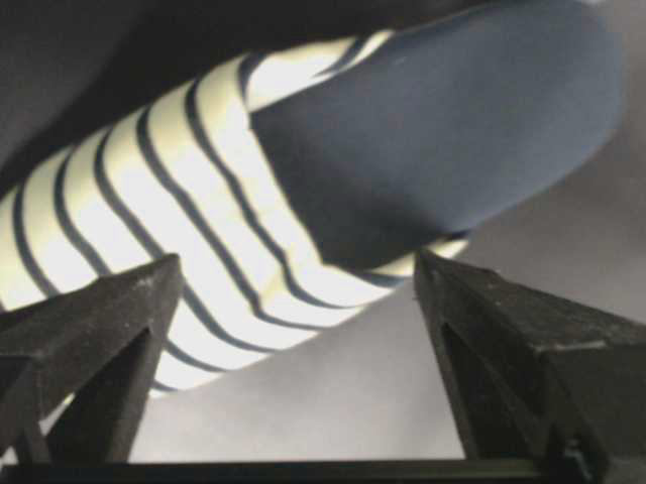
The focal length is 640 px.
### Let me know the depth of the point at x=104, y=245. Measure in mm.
211 mm.

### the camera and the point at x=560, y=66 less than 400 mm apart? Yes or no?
Yes.

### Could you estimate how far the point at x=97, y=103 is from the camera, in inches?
10 in.

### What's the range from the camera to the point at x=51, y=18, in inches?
9 in.

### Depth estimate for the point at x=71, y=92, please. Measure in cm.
24 cm.

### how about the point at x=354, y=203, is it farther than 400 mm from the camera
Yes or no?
No.

